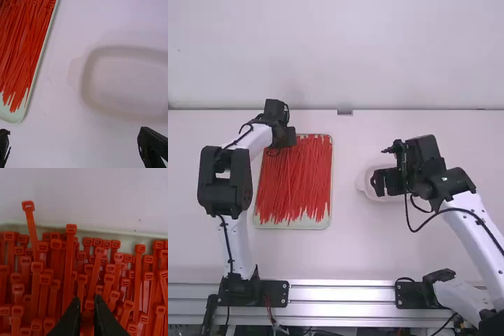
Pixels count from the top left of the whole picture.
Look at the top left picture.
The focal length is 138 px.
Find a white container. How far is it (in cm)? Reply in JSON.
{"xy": [129, 84], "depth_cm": 27.7}
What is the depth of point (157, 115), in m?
0.256
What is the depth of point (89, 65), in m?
0.291
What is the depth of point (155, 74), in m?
0.265
